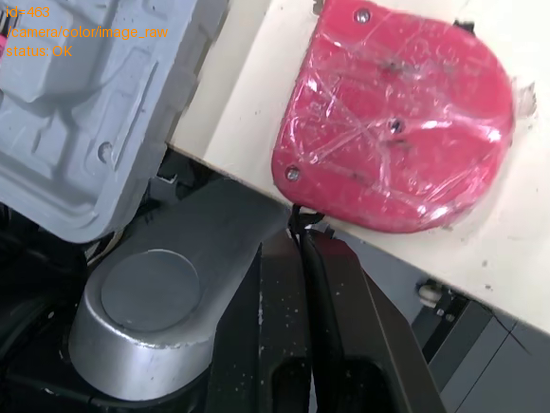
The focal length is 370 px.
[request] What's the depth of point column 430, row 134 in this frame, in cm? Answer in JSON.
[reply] {"estimate_cm": 9.7}
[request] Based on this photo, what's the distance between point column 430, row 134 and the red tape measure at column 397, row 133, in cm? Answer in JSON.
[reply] {"estimate_cm": 0.8}
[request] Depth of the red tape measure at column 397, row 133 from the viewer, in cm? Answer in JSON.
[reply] {"estimate_cm": 9.7}
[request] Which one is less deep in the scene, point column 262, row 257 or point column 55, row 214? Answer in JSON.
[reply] {"estimate": "point column 262, row 257"}
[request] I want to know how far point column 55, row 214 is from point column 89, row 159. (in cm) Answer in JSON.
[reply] {"estimate_cm": 2.5}
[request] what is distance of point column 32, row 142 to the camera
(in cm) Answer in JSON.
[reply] {"estimate_cm": 13.7}
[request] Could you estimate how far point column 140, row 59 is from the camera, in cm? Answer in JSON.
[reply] {"estimate_cm": 12.9}
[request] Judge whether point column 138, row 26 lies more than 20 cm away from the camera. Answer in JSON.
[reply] {"estimate": false}
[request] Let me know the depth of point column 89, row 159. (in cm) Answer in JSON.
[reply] {"estimate_cm": 13.6}
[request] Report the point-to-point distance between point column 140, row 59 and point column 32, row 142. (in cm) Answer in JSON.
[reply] {"estimate_cm": 5.2}
